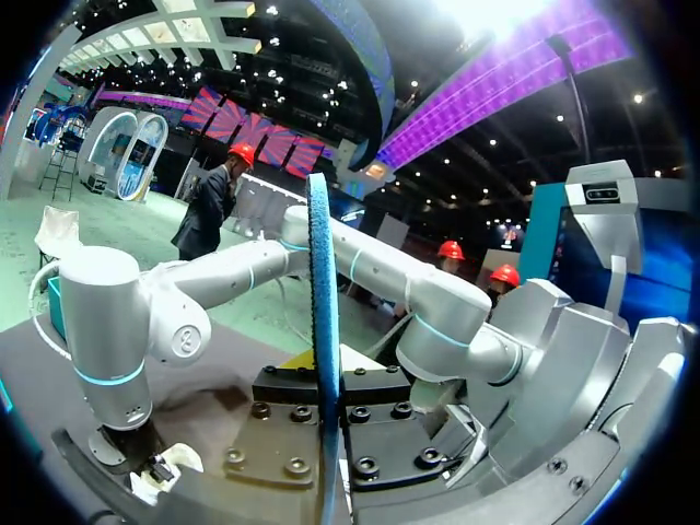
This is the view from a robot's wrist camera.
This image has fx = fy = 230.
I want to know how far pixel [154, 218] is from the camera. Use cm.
424.4cm.
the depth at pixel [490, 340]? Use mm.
366mm.
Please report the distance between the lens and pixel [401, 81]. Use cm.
391.8cm.
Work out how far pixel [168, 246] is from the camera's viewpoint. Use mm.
3384mm.
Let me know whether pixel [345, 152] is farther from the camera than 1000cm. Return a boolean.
False
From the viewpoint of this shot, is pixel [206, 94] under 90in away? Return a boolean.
False
